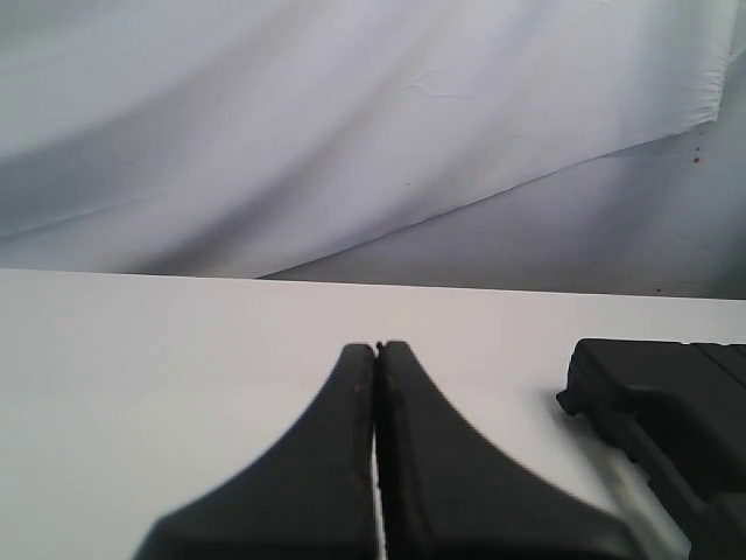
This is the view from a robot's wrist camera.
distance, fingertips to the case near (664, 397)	0.395 m
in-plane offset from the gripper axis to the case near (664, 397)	0.221 m to the right, 0.183 m down
